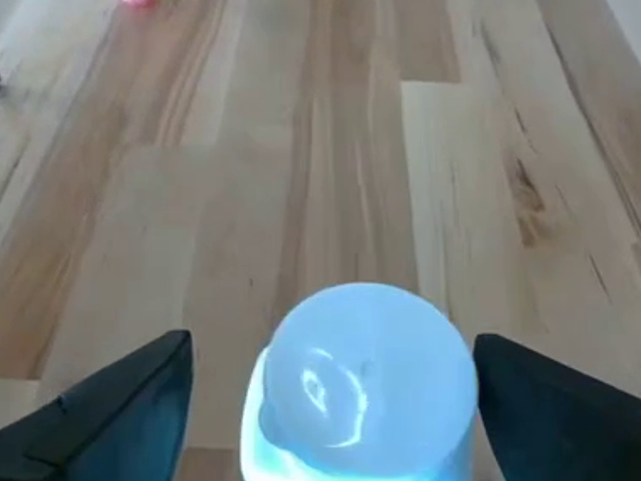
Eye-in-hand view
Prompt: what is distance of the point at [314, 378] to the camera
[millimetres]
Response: Maybe 97 mm.

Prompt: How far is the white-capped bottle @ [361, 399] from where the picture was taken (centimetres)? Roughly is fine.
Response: It's roughly 10 cm from the lens.

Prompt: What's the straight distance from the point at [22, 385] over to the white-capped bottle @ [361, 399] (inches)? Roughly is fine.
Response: About 5 in, straight-line.

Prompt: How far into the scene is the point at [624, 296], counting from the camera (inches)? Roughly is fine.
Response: Looks like 8 in.

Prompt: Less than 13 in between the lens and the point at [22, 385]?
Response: Yes

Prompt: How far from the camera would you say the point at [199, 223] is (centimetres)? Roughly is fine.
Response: It's about 23 cm away.

